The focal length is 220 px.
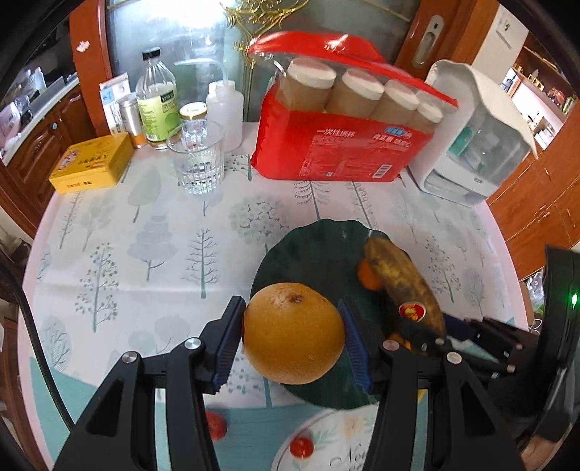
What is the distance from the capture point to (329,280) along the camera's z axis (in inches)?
10.88

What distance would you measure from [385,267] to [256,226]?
0.188 metres

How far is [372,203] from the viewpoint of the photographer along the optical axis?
14.40 inches

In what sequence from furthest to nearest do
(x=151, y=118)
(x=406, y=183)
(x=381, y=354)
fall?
(x=406, y=183)
(x=151, y=118)
(x=381, y=354)

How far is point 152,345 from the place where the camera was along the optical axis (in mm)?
206

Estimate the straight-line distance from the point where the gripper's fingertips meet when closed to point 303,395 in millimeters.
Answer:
135

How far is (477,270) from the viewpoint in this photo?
346mm

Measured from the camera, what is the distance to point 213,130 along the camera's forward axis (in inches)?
11.96

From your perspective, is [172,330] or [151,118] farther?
[151,118]

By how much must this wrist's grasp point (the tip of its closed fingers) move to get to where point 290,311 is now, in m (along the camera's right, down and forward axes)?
(0.001, -0.007, -0.040)

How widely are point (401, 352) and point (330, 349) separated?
0.032m

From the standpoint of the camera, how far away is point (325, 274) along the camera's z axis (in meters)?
0.279

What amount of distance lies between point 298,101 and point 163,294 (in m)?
0.275

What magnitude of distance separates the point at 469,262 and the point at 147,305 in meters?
0.564

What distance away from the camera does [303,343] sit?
8.5cm

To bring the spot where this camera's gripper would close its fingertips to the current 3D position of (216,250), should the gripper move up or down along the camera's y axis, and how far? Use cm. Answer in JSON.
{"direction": "up", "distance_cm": 2.9}

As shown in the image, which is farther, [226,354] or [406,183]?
[406,183]

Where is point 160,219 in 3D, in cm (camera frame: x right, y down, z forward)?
(-18.4, -3.7, 28.2)

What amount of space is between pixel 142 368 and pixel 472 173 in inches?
20.98

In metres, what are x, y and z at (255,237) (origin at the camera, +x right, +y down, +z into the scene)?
(-0.044, -0.010, 0.296)

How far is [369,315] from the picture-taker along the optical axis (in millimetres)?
263

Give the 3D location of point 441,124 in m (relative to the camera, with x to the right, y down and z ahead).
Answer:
(0.280, -0.223, 0.292)

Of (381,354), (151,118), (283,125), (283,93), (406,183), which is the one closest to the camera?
(381,354)

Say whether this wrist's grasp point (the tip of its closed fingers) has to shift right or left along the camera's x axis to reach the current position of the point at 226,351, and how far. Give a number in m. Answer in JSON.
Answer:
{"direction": "left", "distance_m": 0.025}

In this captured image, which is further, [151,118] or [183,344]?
[151,118]

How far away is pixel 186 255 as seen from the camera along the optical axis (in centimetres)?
26.6
